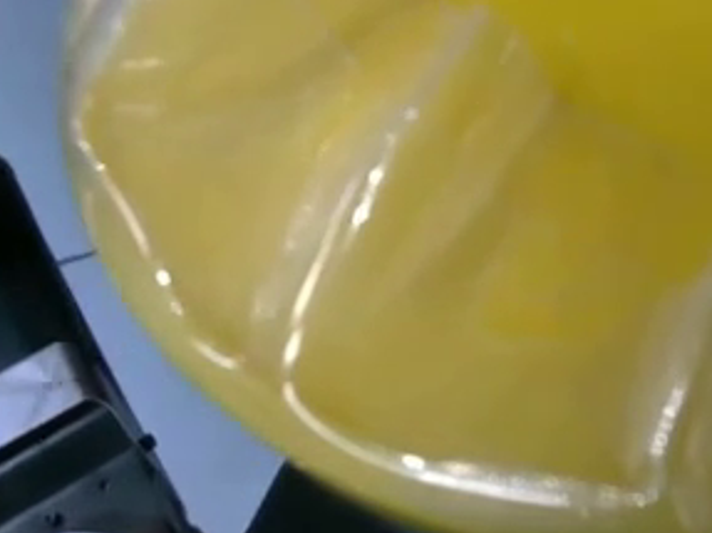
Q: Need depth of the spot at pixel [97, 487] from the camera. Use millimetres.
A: Approximately 541 mm.
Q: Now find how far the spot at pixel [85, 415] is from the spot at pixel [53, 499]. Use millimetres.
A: Approximately 53 mm.
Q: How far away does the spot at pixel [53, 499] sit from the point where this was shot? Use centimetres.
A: Approximately 54.5 cm.
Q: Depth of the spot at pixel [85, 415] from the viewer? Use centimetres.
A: Approximately 55.1 cm.
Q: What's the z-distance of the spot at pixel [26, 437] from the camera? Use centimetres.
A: Approximately 54.6 cm.
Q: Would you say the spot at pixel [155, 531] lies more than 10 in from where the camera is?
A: Yes.
